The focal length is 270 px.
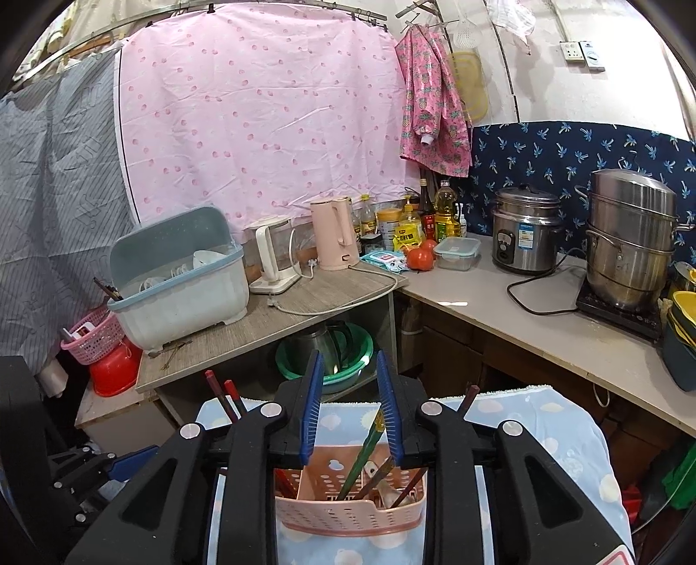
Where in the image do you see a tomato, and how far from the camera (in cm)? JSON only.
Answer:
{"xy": [419, 258], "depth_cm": 87.2}

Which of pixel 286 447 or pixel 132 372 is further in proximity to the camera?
pixel 132 372

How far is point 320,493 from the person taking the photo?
0.261 meters

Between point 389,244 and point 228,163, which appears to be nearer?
point 228,163

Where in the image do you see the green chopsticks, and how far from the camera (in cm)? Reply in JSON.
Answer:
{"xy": [368, 443], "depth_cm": 22.3}

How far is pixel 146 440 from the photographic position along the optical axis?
52.8 cm

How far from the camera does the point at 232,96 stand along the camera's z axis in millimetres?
655

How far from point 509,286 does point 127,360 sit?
1.146 meters

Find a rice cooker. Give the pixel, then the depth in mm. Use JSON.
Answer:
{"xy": [527, 230], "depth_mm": 666}

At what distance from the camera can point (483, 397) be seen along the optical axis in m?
0.417

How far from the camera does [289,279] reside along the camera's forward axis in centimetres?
84.4

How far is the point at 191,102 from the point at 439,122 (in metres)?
0.921

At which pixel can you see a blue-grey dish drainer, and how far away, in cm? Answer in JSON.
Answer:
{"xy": [182, 283], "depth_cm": 55.3}

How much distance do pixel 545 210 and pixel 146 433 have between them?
134.1 cm

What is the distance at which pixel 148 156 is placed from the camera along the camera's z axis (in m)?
0.590

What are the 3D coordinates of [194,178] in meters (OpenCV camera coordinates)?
(-0.496, -0.362, 0.699)

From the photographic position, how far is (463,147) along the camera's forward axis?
0.958 meters

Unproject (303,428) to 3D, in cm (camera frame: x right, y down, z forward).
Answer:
(-1.4, 4.1, 7.3)

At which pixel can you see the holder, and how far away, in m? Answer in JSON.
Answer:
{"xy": [348, 509], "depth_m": 0.190}

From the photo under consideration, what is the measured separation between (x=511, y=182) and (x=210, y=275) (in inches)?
43.97

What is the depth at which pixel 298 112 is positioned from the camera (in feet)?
2.652
